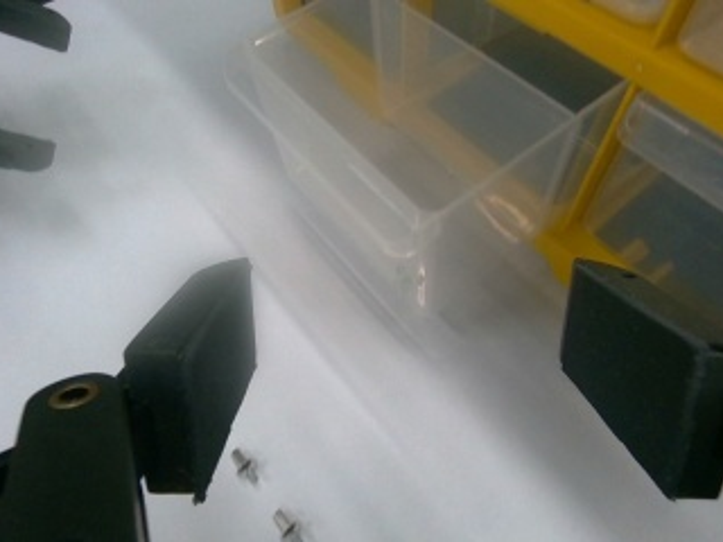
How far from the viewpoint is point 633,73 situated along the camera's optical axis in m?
0.16

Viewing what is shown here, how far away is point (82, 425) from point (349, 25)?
0.22 m

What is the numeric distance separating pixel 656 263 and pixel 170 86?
31.7 cm

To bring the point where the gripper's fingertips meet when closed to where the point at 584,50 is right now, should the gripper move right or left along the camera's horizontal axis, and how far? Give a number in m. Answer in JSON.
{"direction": "right", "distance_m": 0.068}

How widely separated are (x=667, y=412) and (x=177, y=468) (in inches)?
2.85

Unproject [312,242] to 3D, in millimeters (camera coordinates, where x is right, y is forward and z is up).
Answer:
(-26, 268, 15)

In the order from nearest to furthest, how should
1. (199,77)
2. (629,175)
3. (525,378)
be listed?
(629,175) < (525,378) < (199,77)

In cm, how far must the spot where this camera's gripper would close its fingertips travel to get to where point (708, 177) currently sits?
11.3

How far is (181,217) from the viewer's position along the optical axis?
0.28 m

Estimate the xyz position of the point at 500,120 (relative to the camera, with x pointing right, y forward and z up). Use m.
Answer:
(0.060, 0.210, 0.065)

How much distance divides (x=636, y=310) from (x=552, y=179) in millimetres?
117

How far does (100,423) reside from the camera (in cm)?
6.1

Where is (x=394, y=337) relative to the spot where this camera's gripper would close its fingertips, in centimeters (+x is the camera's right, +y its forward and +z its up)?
(0.7, 12.4, -2.4)

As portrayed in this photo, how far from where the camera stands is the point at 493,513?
195 millimetres

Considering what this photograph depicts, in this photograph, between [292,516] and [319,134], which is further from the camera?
[292,516]

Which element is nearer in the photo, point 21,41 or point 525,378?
point 525,378

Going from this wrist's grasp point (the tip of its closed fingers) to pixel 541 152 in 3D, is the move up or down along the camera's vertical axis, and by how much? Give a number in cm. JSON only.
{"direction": "up", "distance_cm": 4.7}

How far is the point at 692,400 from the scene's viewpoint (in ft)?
0.22

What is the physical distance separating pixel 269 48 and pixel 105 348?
0.543 feet

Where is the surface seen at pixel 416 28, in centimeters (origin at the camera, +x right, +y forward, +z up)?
(2.4, 20.8, 10.4)

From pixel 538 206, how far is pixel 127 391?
0.17m

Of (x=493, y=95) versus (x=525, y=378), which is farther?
(x=525, y=378)

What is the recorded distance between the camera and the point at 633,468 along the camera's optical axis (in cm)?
19.9

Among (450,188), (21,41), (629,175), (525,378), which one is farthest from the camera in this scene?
(21,41)

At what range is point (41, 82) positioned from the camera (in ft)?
1.15

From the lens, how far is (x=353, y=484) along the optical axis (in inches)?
8.06

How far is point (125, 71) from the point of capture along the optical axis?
13.90 inches
